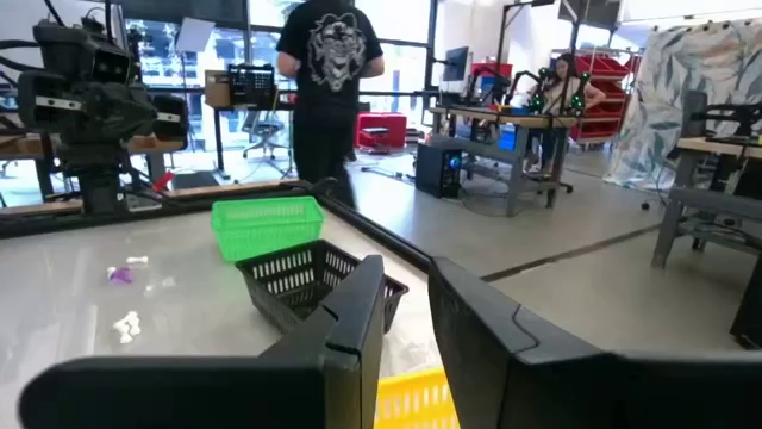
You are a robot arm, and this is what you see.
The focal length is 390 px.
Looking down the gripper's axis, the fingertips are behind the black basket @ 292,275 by 29.5 cm.
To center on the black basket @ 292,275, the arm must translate left.
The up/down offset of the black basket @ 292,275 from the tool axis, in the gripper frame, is 17.0 cm down.
